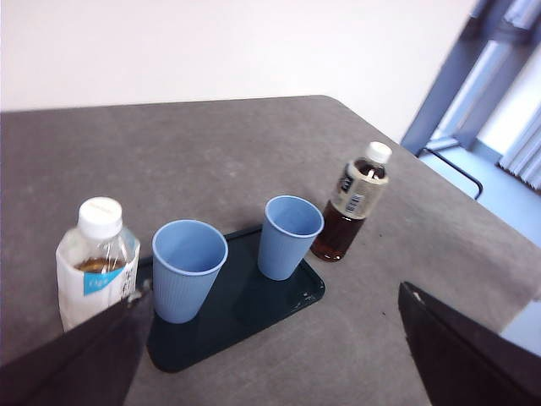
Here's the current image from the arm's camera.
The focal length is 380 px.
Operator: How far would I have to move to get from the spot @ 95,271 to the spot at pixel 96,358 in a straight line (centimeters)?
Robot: around 24.1 centimetres
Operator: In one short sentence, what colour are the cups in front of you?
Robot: The cups are blue.
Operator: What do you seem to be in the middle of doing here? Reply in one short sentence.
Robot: I seem to be serving drinks or arranging the items on the table.
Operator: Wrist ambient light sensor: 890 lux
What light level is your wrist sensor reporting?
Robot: 890 lux
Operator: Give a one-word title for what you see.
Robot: Refreshments
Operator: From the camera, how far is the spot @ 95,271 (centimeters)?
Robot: around 30.8 centimetres
